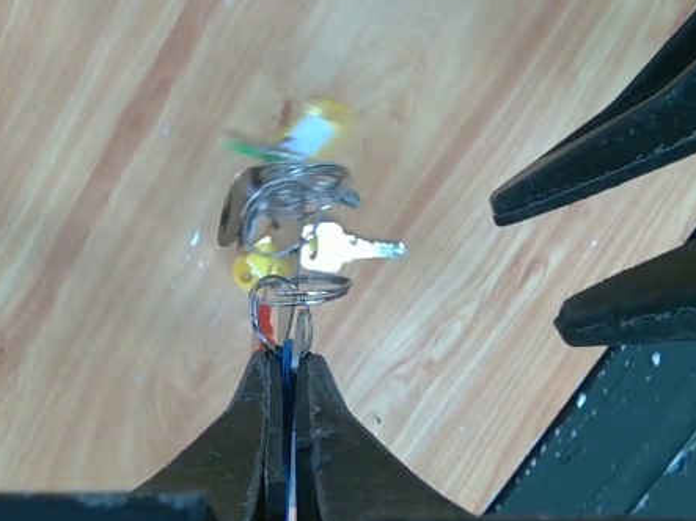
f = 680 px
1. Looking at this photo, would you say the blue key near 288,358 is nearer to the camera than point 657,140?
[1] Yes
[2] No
2
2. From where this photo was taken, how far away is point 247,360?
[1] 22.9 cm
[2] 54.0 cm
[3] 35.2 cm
3
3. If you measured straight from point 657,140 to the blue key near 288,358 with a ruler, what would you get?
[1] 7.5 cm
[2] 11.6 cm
1
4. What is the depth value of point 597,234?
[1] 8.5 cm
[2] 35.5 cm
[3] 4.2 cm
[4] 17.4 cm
2
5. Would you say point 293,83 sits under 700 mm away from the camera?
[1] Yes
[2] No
1
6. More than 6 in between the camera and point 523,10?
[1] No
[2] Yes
2
